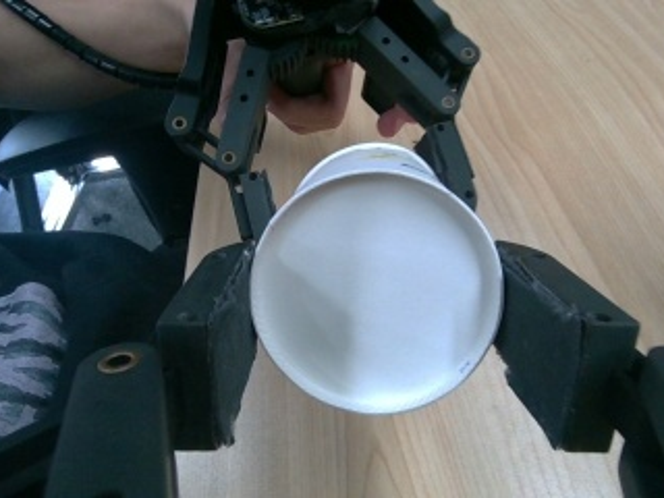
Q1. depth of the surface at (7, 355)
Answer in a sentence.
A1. It's about 26 cm away.

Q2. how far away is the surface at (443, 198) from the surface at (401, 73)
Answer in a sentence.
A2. The distance is about 10 cm.

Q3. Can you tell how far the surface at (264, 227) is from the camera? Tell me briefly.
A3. Estimated at 16 cm.

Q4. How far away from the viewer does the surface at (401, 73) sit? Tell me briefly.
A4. Estimated at 17 cm.

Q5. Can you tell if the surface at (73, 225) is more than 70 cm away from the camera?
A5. Yes

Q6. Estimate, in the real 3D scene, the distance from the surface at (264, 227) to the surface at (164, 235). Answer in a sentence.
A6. That's roughly 45 cm.

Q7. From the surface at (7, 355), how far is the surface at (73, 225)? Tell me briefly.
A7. 115 cm

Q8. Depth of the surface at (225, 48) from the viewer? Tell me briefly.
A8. About 18 cm from the camera.

